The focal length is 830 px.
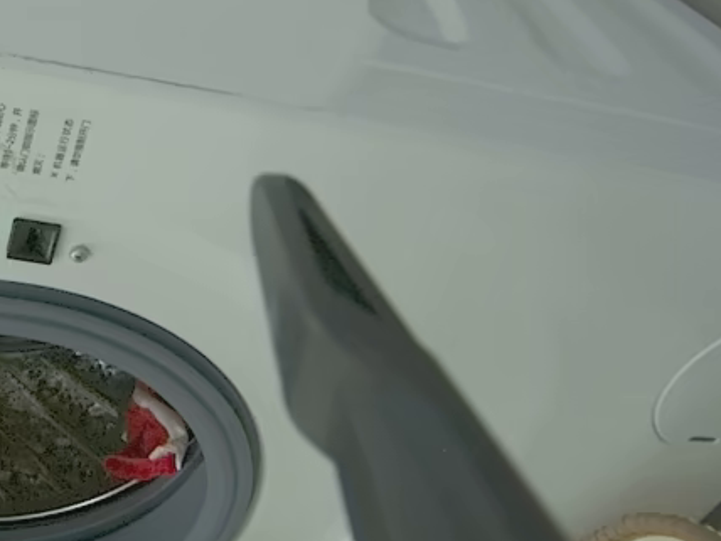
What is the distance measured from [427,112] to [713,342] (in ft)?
0.720

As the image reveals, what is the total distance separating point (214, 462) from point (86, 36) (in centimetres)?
27.2

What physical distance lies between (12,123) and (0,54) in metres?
0.028

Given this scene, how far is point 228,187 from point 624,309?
214mm

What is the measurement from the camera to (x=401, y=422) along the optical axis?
84 millimetres

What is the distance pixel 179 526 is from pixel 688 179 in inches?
14.10

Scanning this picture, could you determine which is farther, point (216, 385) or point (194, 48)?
point (216, 385)

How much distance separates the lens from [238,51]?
34.3cm

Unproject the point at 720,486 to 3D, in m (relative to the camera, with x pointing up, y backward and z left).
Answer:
(-0.124, -0.602, -0.202)

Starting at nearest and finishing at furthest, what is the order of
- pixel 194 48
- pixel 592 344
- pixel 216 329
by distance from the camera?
pixel 194 48
pixel 216 329
pixel 592 344

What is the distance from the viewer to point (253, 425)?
48.1 centimetres

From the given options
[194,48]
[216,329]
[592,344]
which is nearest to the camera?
[194,48]

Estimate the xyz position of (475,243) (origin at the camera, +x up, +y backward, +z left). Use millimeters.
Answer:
(13, -399, -47)

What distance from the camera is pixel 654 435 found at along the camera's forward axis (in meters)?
0.541

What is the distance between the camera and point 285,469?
20.15 inches

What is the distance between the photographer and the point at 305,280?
0.097 metres

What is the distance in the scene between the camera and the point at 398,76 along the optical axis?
1.258 feet

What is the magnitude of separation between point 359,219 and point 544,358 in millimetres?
144

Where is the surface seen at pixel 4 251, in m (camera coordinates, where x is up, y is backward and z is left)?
(0.006, -0.348, 0.155)

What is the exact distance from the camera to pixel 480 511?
0.076m

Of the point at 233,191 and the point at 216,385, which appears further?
the point at 216,385

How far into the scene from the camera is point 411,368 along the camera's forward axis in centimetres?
8.8
